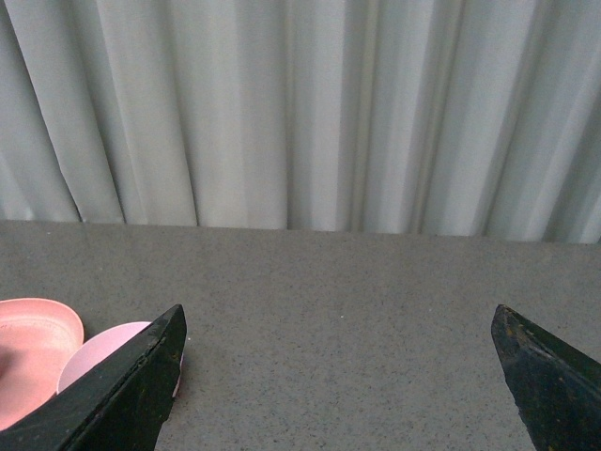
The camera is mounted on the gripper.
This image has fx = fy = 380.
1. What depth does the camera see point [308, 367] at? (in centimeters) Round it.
44cm
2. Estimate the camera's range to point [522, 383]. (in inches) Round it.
3in
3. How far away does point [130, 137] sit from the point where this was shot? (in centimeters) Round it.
61cm
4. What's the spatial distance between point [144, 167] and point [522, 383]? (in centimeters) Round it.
66cm
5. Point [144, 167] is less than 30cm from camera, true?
no
